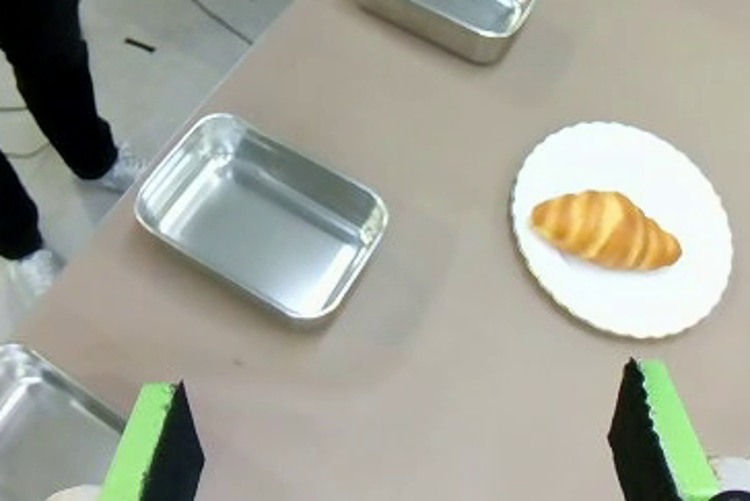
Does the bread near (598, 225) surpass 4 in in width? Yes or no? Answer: no
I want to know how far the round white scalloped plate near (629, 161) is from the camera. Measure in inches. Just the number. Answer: 27.5
